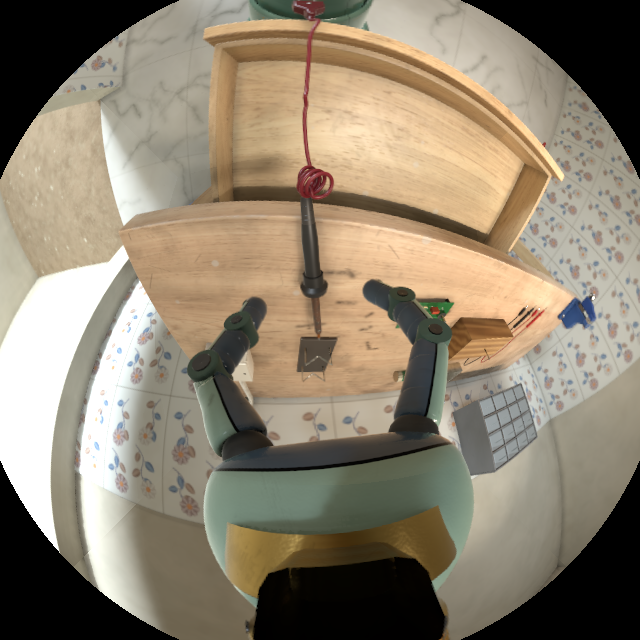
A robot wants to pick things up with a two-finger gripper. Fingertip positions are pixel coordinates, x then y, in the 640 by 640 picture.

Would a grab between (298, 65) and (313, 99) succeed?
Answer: No

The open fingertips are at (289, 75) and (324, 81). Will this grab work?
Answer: Yes

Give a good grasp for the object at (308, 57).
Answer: [[292, 88], [319, 88]]

